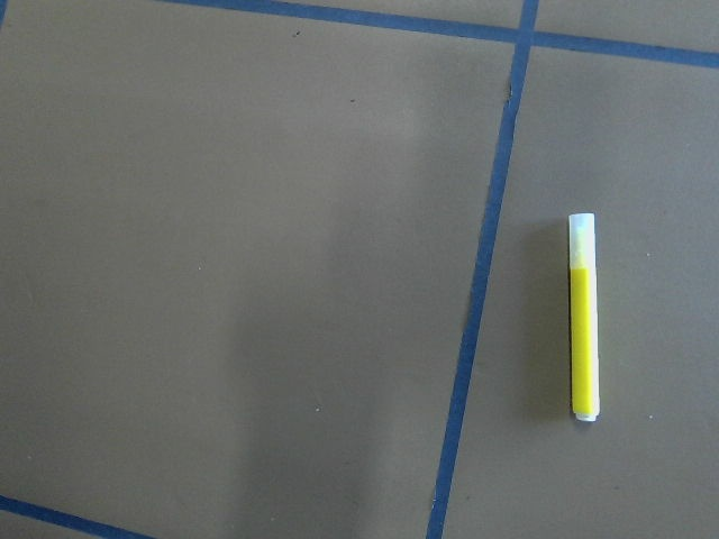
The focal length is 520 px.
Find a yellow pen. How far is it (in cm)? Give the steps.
Position in the image: (582, 246)
Edge pixels: (581, 213), (586, 420)
Size in pixels = √((586 − 581)² + (420 − 213)²) = 207 px
Physical size ≈ 13.2 cm
Distance = focal length × physical size / size in pixels = 520 × 13.2 / 207 = 33.2 cm
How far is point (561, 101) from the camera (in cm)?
35.0
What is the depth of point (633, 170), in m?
0.343
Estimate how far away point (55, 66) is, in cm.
39.9
